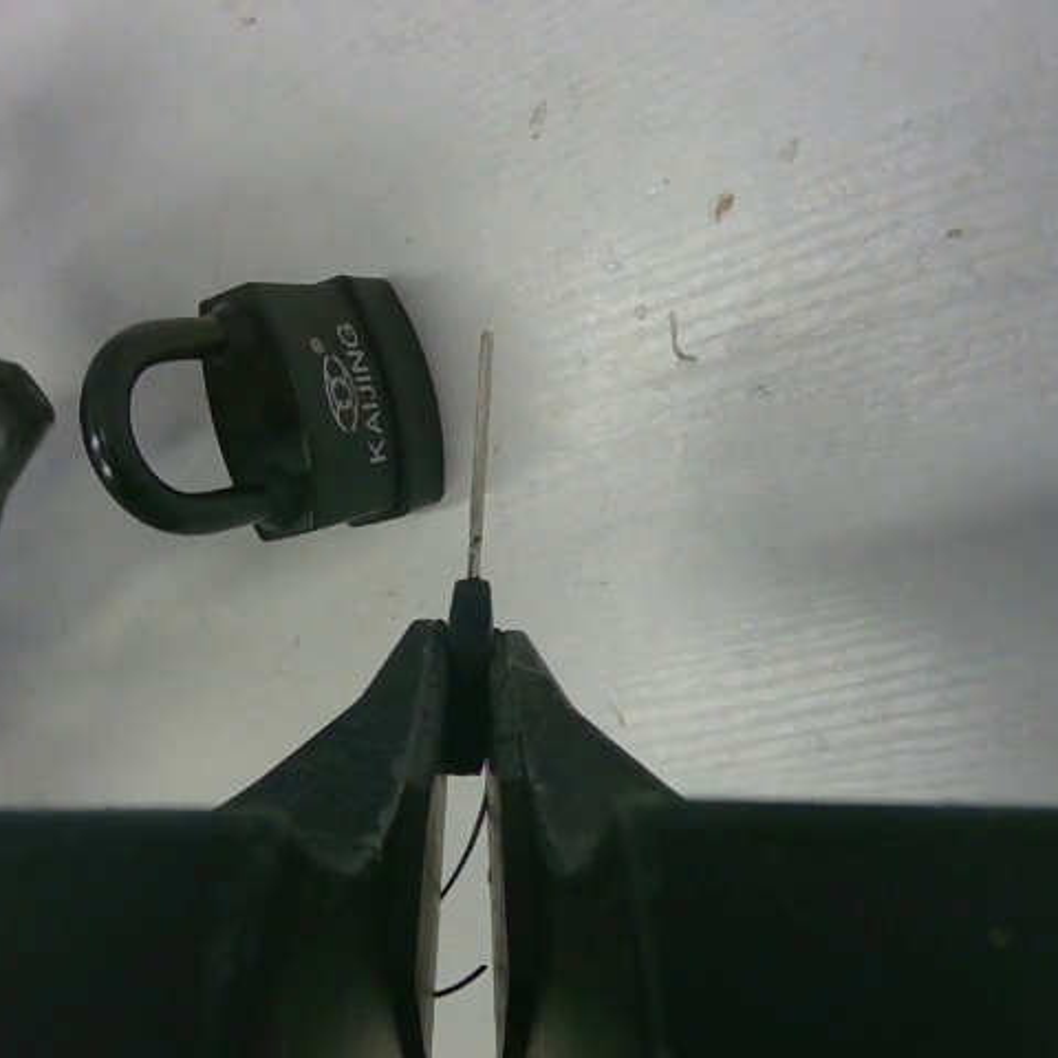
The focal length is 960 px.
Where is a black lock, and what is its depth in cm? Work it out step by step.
Location: (309, 351)
Edges: (238, 288), (279, 536)
Span in pixels = √((279 − 238)² + (536 − 288)²) = 251 px
Real span ≈ 5.2 cm
Distance = focal length × real span ÷ span in pixels = 960 × 5.2 ÷ 251 = 19.9 cm
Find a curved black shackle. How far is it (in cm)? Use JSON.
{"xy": [153, 342], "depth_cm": 18.0}
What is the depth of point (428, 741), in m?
0.100
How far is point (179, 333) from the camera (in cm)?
18.5
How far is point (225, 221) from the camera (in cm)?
25.7
